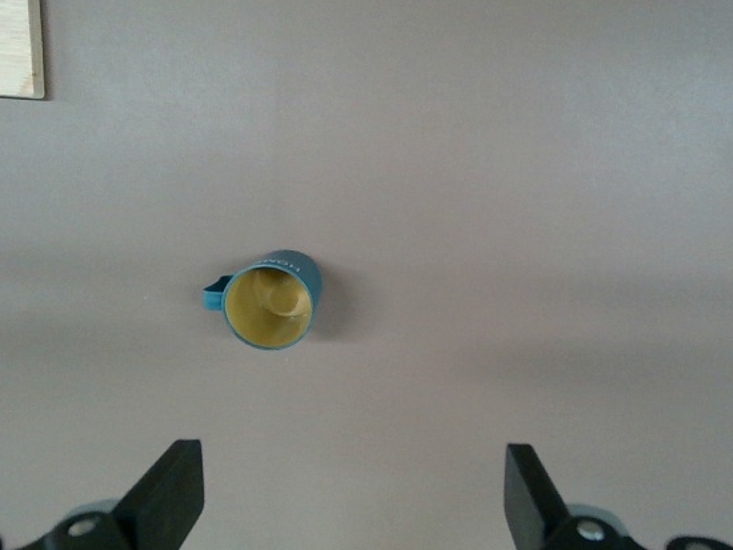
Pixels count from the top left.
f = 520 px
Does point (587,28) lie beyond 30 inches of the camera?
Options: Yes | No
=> No
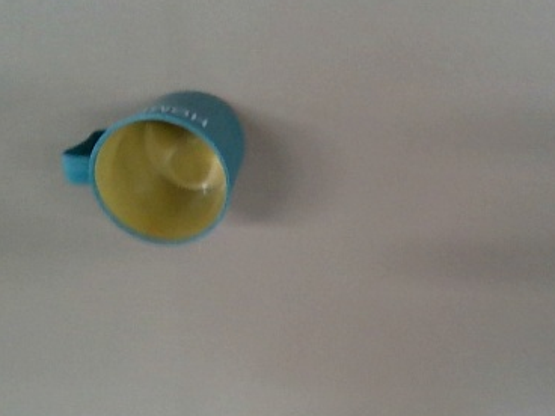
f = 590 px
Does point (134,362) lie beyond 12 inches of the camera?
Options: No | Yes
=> Yes
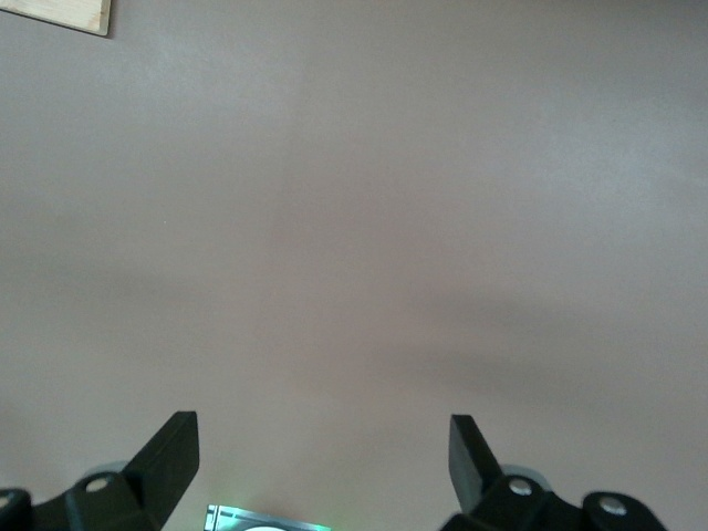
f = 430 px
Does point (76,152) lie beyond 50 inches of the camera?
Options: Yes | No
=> No
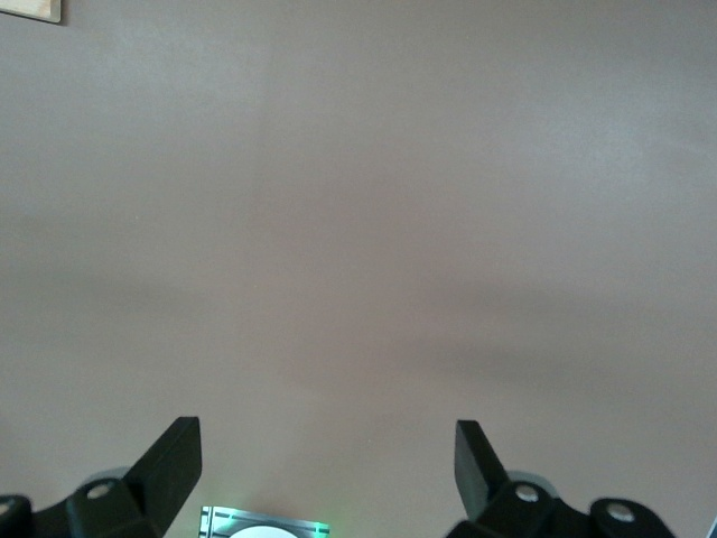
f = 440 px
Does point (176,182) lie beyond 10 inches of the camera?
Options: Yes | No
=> Yes
